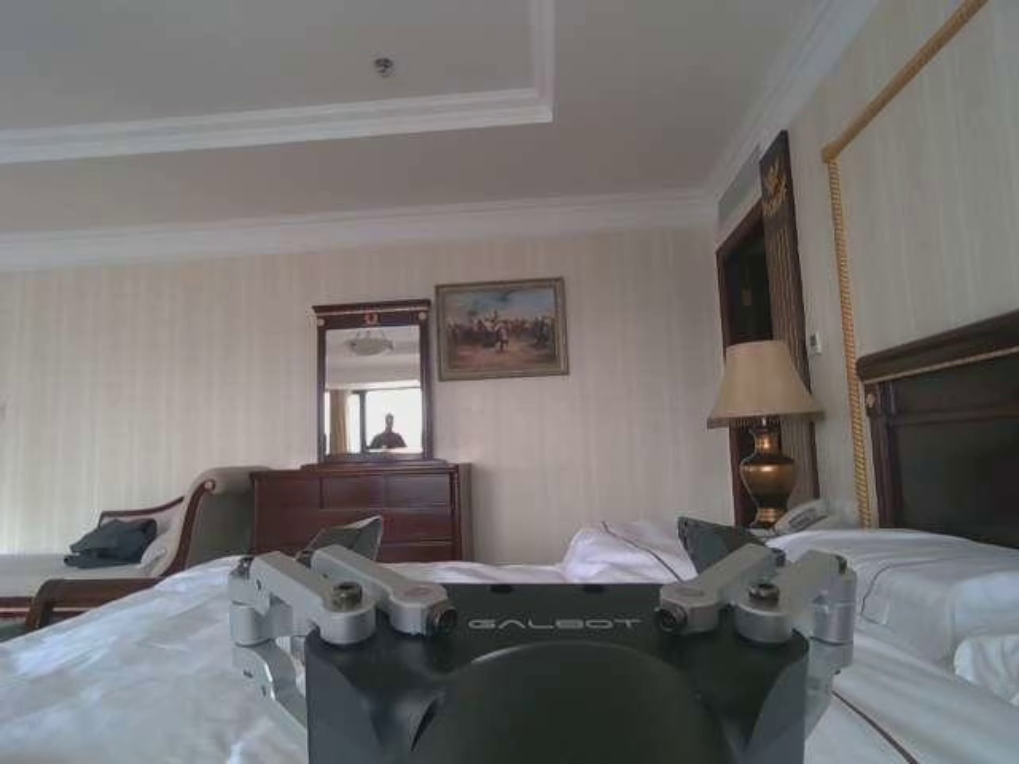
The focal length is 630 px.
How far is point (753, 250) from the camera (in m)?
3.40
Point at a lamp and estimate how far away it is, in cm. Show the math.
Pixel: (761, 389)
Edge pixels: (732, 345), (794, 485)
Apparent span = √((794 - 732)² + (485 - 345)²) = 153 px
Real span ≈ 58.2 cm
Depth = focal length × real span / apparent span = 630 × 58.2 / 153 = 239.6 cm
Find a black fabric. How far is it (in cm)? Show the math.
Pixel: (118, 541)
Edge pixels: (108, 523), (112, 564)
Apparent span = √((112 - 108)² + (564 - 523)²) = 41 px
Real span ≈ 23.2 cm
Depth = focal length × real span / apparent span = 630 × 23.2 / 41 = 356.5 cm
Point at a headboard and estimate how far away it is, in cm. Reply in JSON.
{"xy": [943, 393], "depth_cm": 160.4}
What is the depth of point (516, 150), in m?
3.24
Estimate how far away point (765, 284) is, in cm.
351.1
